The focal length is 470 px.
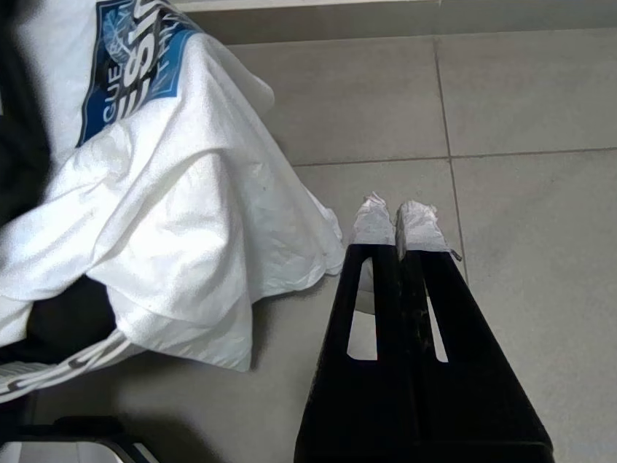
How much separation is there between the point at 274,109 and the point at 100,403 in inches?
19.34

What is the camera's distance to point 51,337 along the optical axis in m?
0.366

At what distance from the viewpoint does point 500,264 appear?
645mm

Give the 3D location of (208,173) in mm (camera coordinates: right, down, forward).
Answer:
(-62, -37, 306)

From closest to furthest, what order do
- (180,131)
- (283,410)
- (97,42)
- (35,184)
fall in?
1. (180,131)
2. (35,184)
3. (97,42)
4. (283,410)

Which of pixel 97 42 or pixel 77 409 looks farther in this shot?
pixel 77 409

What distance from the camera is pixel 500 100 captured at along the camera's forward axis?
727 mm

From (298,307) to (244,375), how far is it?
11.4cm

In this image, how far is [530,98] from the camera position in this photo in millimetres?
721

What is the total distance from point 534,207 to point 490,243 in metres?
0.088

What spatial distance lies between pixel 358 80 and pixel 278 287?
1.290 ft

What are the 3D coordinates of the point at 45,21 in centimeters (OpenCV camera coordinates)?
(-22.4, -18.0, 42.7)

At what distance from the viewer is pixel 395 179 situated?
2.319 ft

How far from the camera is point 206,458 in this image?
24.30 inches

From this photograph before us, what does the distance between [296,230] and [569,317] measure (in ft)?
1.369

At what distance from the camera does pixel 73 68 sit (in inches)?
16.31

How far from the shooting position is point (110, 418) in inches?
25.07

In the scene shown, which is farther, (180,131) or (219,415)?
(219,415)

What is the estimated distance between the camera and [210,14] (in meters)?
0.740

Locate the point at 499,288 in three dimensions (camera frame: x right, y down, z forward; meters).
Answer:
(0.268, 0.079, 0.636)

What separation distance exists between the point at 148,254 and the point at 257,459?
0.392m

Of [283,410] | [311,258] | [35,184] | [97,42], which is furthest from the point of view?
[283,410]

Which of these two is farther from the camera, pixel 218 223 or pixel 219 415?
pixel 219 415
